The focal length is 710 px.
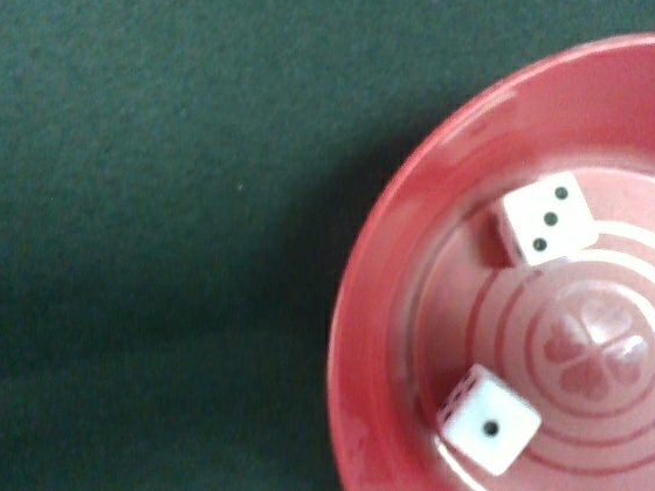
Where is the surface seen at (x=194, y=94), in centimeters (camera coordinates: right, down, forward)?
(-3.1, -3.5, 16.8)

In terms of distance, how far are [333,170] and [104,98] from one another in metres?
0.06

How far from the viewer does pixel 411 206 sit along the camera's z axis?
137 mm

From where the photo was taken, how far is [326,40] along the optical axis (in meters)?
0.17

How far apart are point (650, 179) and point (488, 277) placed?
43mm

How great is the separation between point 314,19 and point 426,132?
0.121ft

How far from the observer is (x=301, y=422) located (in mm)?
168

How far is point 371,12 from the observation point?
166 millimetres

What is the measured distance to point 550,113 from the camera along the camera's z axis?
138mm

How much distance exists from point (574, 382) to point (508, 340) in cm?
1.8

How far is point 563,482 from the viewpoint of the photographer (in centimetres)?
16.4

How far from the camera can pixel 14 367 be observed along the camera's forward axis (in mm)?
170

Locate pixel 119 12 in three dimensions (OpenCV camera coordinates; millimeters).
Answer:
(-48, -54, 168)

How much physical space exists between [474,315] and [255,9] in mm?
87

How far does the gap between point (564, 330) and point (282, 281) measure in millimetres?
67

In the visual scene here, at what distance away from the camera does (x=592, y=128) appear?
0.15m

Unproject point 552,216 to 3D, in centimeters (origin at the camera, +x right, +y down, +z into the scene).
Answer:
(4.7, -0.6, 14.8)

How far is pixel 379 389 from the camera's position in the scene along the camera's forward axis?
150 mm
